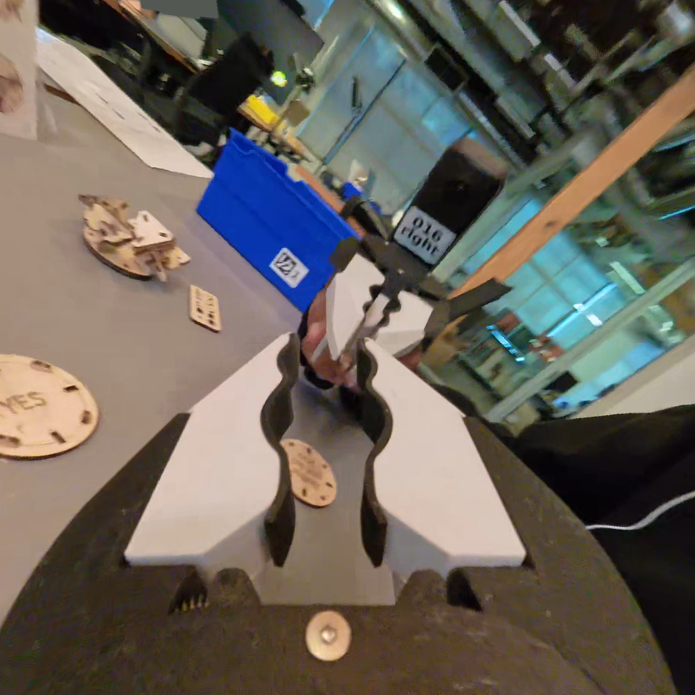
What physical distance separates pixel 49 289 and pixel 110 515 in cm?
19.7

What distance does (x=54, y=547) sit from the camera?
6.1cm

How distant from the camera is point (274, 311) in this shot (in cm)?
42.5

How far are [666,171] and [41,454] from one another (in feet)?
14.09

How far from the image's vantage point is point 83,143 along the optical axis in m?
0.38

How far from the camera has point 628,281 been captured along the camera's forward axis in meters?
4.72

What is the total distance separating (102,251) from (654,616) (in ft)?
1.35

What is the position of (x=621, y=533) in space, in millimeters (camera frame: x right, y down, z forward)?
(201, 138, 275)

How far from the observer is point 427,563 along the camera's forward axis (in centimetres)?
6.4

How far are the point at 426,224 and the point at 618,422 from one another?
301mm

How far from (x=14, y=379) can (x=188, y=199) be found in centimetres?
40.3

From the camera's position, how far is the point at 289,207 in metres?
0.45

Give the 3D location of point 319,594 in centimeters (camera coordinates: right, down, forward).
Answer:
(-1.5, 12.8, 18.5)

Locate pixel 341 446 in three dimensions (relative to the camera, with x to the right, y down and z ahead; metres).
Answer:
(-0.006, 0.085, 0.313)

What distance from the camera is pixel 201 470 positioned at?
77 mm

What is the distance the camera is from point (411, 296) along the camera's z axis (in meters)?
0.25

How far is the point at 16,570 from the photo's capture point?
0.11 metres

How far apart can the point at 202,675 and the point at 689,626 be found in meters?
0.28
